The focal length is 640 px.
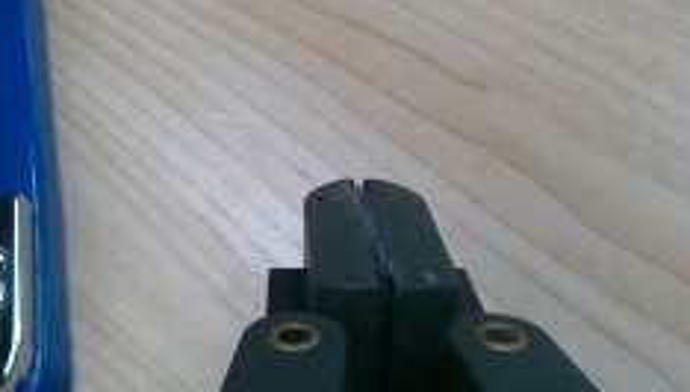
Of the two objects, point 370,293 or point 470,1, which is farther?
point 470,1

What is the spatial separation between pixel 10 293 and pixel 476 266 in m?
0.093

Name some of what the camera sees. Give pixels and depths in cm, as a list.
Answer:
- stapler (4, 219): 12.6 cm

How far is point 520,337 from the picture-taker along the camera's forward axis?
7.3 cm

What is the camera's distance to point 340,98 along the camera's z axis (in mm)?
162

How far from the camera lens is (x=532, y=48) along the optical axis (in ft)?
0.554

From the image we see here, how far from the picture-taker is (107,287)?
0.446 feet

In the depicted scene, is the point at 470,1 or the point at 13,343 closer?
the point at 13,343

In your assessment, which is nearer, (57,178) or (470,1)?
(57,178)

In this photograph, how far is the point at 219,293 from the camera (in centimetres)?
13.5

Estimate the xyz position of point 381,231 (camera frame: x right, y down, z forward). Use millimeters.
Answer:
(5, 5, 89)

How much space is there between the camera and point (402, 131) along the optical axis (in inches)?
6.14

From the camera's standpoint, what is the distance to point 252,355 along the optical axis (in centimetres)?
6.6

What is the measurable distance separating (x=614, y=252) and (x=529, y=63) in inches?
2.15

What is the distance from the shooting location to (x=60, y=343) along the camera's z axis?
0.124 metres

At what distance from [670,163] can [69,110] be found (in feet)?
0.481

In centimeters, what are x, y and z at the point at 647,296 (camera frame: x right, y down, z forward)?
(6.1, 2.0, 13.3)

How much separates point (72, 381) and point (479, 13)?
136 mm
